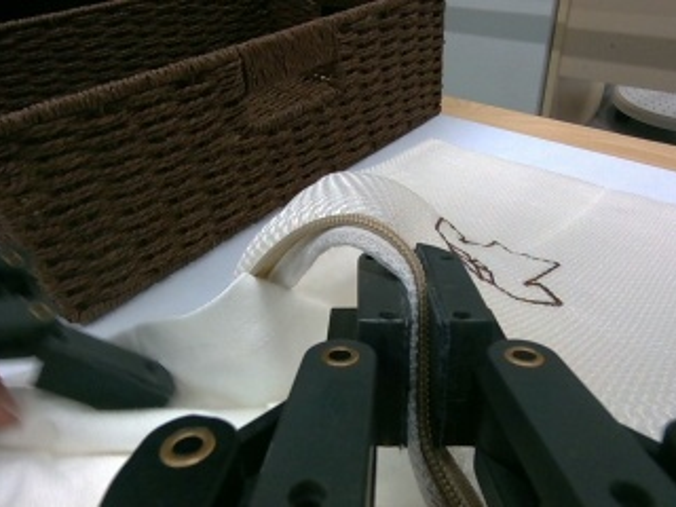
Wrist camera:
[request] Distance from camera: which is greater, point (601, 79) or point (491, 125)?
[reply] Point (601, 79)
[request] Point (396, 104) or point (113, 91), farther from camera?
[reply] Point (396, 104)
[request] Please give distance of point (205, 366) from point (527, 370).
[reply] ~14.3 cm
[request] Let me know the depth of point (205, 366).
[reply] ~18.2 cm
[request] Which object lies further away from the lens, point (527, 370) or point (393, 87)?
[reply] Point (393, 87)
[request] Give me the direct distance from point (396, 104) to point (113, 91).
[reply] ~23.6 cm
